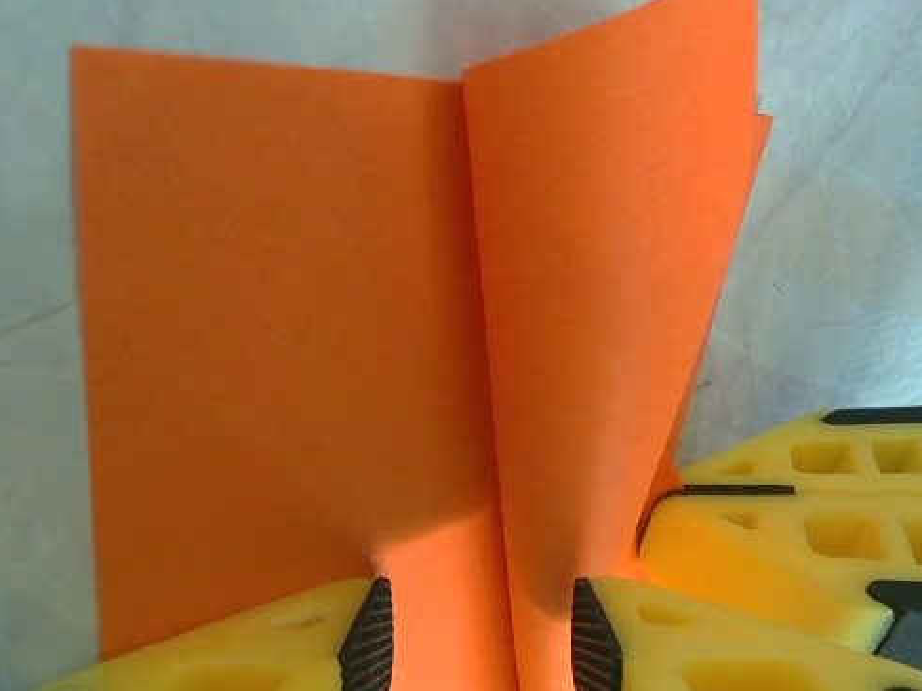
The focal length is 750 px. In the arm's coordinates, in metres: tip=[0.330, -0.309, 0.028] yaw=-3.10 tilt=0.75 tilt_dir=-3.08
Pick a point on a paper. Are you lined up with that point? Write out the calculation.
Paper: at (303, 257)
Going straight down, the gripper lands at: (432, 576)
Error right in the picture ≈ -0.014 m
Error up in the picture ≈ 0.048 m
Picture right, in the arm's axes = (cos(yaw), sin(yaw)) = (cos(-3.10), sin(-3.10)) = (-0.999, -0.042)
Picture up, in the arm's axes = (-sin(yaw), cos(yaw)) = (0.042, -0.999)
Move = error right × picture right + error up × picture up = -0.014 × (-0.999, -0.042) + 0.048 × (0.042, -0.999) = (0.016, -0.047) m
Target = tip + move = (0.330, -0.309) + (0.016, -0.047) = (0.346, -0.356) m
Distance to move = √(0.016² + (-0.047)²) = 0.050 m
Lined up (within 0.02 m)? 0.050 ≥ 0.02, so no
